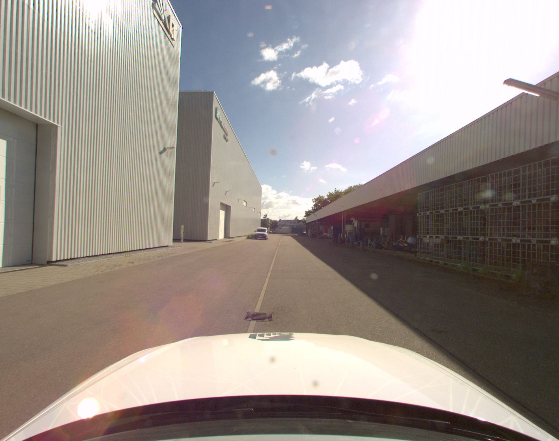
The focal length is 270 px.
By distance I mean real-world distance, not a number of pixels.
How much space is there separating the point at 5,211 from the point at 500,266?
592 inches

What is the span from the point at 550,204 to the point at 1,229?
16055 millimetres

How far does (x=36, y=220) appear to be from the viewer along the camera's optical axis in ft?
27.2

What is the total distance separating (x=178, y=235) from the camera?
2616 cm

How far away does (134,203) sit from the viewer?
12993 mm

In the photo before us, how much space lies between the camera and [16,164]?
772cm

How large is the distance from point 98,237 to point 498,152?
14.7m

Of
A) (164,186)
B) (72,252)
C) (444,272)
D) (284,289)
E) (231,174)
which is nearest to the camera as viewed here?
(284,289)

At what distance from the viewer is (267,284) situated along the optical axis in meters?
8.01

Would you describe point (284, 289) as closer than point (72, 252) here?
Yes

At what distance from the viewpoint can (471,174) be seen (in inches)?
707

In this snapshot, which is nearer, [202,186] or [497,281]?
[497,281]

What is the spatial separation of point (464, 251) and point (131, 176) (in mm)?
14636

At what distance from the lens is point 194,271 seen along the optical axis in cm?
919

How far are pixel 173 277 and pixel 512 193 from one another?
11818 millimetres

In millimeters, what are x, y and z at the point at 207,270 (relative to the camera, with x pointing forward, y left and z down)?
(9495, 2561, 1752)

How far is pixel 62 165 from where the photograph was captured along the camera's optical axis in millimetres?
8645

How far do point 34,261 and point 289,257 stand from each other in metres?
10.9

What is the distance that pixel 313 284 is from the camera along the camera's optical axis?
25.6 feet

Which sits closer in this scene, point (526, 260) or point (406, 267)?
point (526, 260)

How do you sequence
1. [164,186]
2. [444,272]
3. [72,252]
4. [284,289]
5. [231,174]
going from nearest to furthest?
[284,289] → [72,252] → [444,272] → [164,186] → [231,174]

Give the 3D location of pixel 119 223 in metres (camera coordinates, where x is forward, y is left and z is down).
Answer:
(11.79, 7.09, 0.14)

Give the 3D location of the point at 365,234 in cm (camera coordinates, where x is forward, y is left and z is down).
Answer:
(3177, -966, 160)
